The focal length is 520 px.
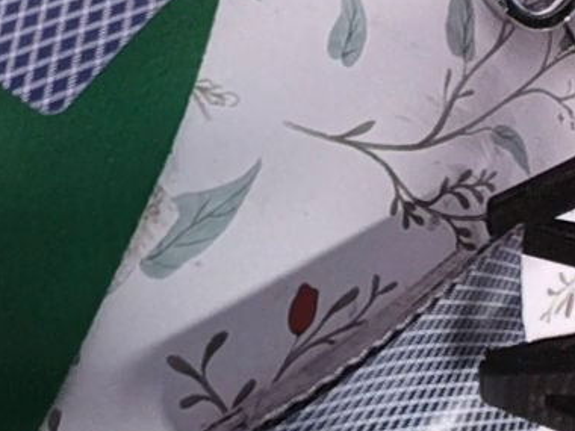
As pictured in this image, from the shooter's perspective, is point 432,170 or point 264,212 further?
point 432,170

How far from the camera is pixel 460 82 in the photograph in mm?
139

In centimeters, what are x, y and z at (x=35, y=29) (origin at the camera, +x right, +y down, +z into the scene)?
(-3.8, -3.0, 7.0)

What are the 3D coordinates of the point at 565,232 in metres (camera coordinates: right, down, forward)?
(0.084, 0.004, 0.141)

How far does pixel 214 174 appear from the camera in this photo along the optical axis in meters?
0.10

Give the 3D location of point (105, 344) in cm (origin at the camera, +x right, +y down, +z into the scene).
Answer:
(-3.3, 2.4, 8.8)

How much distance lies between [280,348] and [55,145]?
6.3cm

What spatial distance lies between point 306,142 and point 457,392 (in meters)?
0.07

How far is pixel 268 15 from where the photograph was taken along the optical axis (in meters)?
0.10

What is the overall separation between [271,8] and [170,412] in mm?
87

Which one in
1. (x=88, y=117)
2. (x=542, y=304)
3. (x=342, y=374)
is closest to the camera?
(x=88, y=117)

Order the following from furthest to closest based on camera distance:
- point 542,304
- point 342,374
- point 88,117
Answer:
point 542,304, point 342,374, point 88,117

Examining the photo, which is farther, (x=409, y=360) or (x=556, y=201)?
(x=556, y=201)

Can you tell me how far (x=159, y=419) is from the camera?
94 millimetres

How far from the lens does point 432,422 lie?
113mm

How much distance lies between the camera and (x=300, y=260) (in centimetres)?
11.1

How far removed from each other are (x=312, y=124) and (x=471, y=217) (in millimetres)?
61

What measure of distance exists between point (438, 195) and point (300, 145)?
0.151ft

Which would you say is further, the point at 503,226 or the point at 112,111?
the point at 503,226

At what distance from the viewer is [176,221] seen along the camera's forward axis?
0.313 ft

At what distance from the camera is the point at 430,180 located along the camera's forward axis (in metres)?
0.13

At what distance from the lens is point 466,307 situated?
12.1 centimetres

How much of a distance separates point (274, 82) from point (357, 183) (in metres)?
0.03
